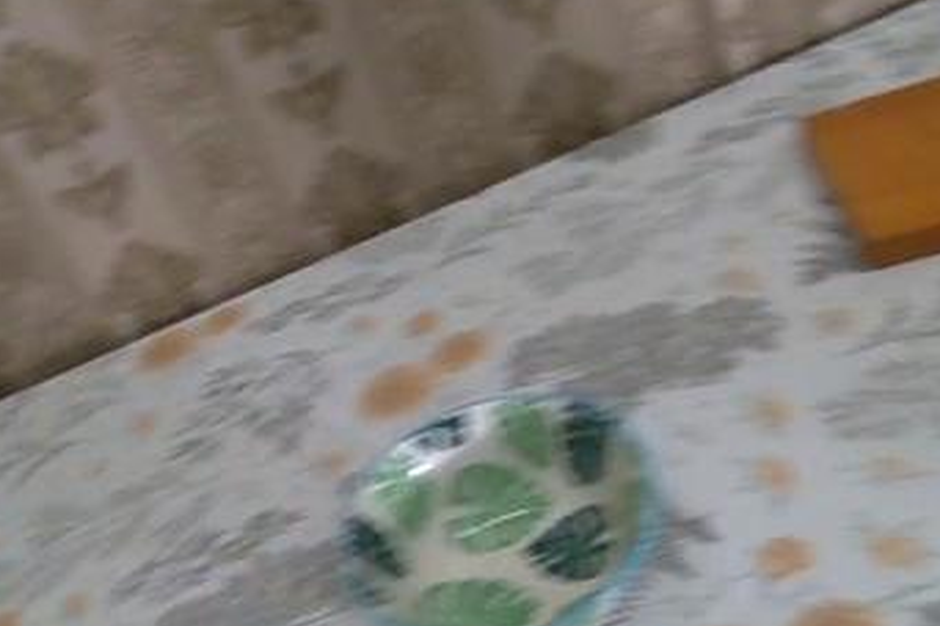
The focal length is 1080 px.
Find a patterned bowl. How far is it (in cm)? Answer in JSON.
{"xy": [492, 530], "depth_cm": 45.4}
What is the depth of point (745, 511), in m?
0.429
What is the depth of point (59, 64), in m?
0.603
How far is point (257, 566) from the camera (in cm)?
51.2
